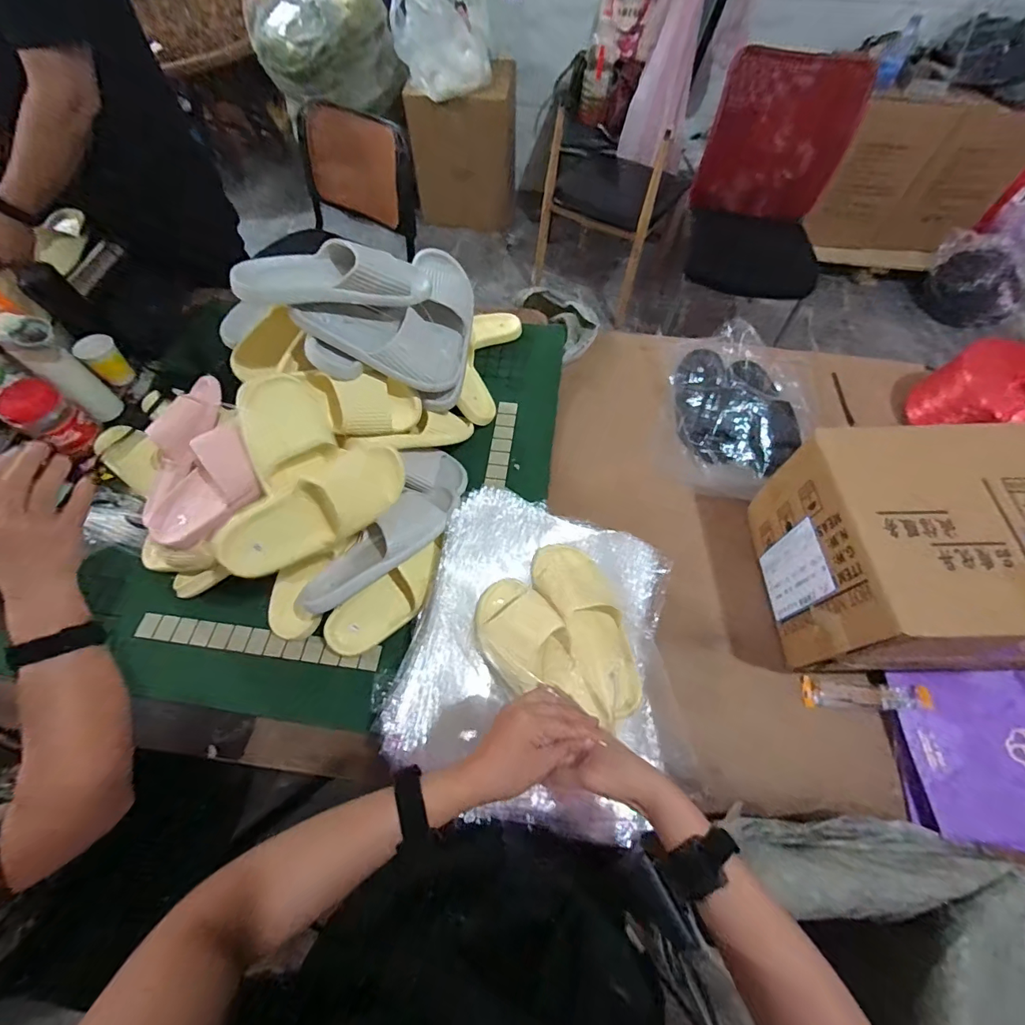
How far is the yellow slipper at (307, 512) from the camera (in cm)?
65.4
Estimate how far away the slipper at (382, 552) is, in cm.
69.4
